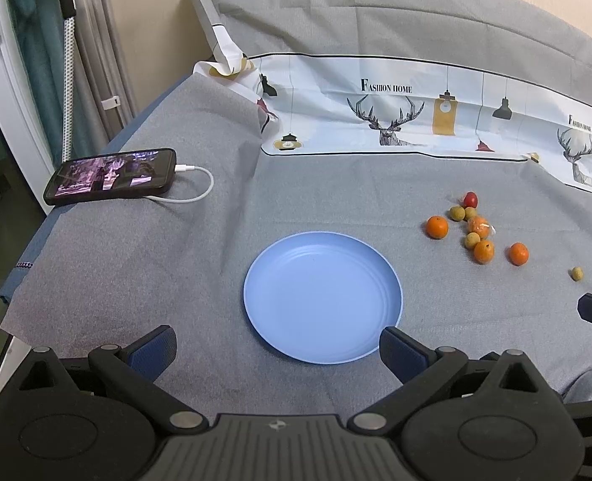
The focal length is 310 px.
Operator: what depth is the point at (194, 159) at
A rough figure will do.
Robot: 385 mm
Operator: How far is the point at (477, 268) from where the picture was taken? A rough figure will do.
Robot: 435 mm
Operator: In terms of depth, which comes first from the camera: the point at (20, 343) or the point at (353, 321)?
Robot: the point at (20, 343)
